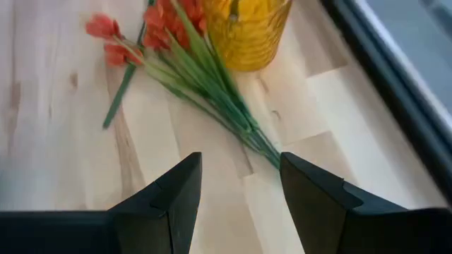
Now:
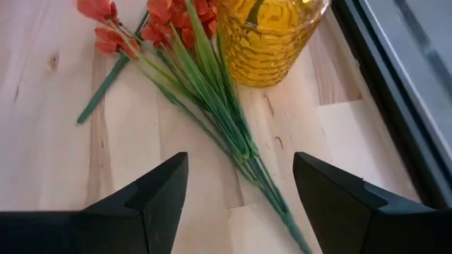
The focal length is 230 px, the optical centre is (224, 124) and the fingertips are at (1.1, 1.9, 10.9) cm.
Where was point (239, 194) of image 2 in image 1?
[248, 164]
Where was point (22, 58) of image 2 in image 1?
[48, 82]
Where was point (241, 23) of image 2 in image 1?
[224, 18]
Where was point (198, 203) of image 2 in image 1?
[214, 179]
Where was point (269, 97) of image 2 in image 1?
[262, 77]
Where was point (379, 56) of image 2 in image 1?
[359, 27]
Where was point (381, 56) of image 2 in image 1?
[361, 27]
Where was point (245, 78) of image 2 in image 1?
[238, 65]
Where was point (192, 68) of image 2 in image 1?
[191, 64]
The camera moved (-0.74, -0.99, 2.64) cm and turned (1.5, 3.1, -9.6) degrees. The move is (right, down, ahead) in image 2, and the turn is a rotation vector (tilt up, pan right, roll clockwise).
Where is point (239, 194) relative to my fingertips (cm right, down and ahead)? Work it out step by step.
Match in image 1: (248, 164)
Lens distortion: small
With the camera's turn undone = (248, 164) rotated by (-1.5, -3.1, 9.6) degrees = (228, 172)
Parallax in y = 172 - 194 = -22 px
Pixels from centre = 172 - 124 = 48 px
Depth = (focal length · move down - pixels from centre · move ahead) / parallax = (230 · (-0.99) - 48 · 2.64) / (-22) = (-227.7 - 126.72) / (-22) = -354.42 / (-22) = 16.1 cm
Right of the camera = (x - centre x) · depth / focal length = (239 - 224) · 16.1 / 230 = 1.1 cm
Down from the camera = (y - centre y) · depth / focal length = (194 - 124) · 16.1 / 230 = 4.9 cm
From the fingertips = (right, down, depth) - fingertips = (1.1, 4.9, 16.1) - (1.1, 1.9, 10.9) = (0.0, 3.0, 5.2) cm
If I closed now, would that point be between the fingertips? no
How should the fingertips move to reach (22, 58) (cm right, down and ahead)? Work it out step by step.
Match in image 1: (48, 82)
Lens distortion: small
With the camera's turn undone = (48, 82) rotated by (-1.5, -3.1, 9.6) degrees = (38, 56)
Parallax in x = 38 - 22 = 16 px
Pixels from centre = 38 - 224 = -186 px
Depth = (focal length · move right - pixels from centre · move ahead) / parallax = (230 · (-0.74) - (-186) · 2.64) / 16 = (-170.2 - (-491.04)) / 16 = 320.84 / 16 = 20.1 cm
Right of the camera ≈ -17.9 cm
Down from the camera ≈ -5.9 cm
From the fingertips = (right, down, depth) - fingertips = (-17.9, -5.9, 20.1) - (1.1, 1.9, 10.9) = (-19.0, -7.8, 9.2) cm
If I closed now, would that point be between the fingertips? no
